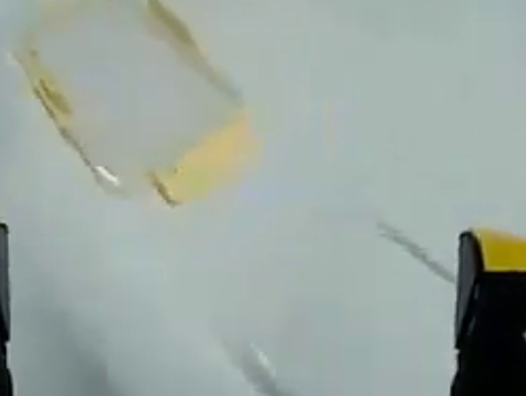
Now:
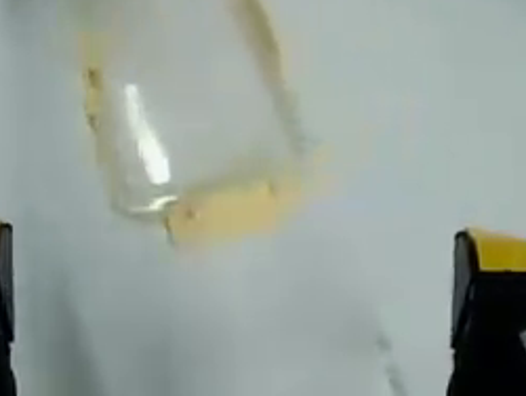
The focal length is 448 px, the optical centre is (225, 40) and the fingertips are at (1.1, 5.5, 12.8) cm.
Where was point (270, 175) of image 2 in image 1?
[223, 127]
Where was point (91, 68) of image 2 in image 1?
[49, 93]
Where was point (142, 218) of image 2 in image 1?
[127, 189]
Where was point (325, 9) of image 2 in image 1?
[220, 0]
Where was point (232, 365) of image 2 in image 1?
[239, 291]
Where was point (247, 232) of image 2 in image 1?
[221, 182]
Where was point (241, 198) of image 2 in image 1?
[206, 149]
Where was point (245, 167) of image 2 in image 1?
[200, 127]
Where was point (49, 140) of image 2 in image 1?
[33, 158]
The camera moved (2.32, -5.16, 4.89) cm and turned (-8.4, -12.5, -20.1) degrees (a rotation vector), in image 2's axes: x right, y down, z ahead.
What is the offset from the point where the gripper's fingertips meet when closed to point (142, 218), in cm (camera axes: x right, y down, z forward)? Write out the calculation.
In image 1: (127, 189)
Lens distortion: significant, but it mostly cancels in the depth
Corrected for the turn = (127, 189) rotated by (8.4, 12.5, 20.1) degrees = (195, 93)
Parallax in y = 93 − 218 = -125 px
Pixels from centre = 93 − 40 = 53 px
Depth = (focal length × move down − pixels from centre × move ahead) / parallax = (448 × (-5.16) − 53 × 4.89) / (-125) = (-2311.68 − 259.17) / (-125) = -2570.85 / (-125) = 20.6 cm
Right of the camera ≈ -4.1 cm
Down from the camera ≈ 8.7 cm
From the fingertips = (right, down, depth) − fingertips = (-4.1, 8.7, 20.6) − (1.1, 5.5, 12.8) = (-5.2, 3.2, 7.8) cm
Would closing now pinch that exact spot? no
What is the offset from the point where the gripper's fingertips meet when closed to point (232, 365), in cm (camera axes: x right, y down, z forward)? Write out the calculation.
In image 1: (239, 291)
Lens distortion: too large to triangulate
Estimated depth ≈ 16.2 cm
Right of the camera ≈ 0.3 cm
Down from the camera ≈ 14.5 cm
From the fingertips = (right, down, depth) − fingertips = (0.3, 14.5, 16.2) − (1.1, 5.5, 12.8) = (-0.8, 9.0, 3.4) cm
Would closing now pinch that exact spot? no
